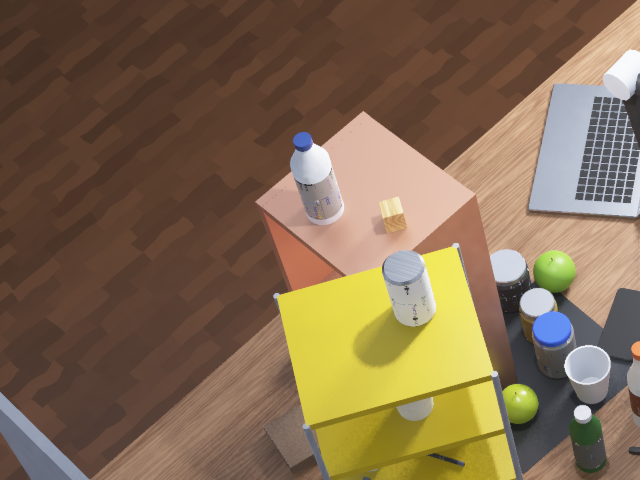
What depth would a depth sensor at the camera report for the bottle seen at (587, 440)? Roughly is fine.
3.6 m

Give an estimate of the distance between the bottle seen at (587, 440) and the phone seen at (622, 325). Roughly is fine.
0.3 m

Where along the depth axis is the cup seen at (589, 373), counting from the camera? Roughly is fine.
3.8 m

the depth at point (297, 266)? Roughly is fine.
3.6 m

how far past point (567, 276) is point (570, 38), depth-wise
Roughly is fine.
1.5 m

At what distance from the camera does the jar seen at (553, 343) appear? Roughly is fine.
3.7 m

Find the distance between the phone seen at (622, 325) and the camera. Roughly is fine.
3.8 m

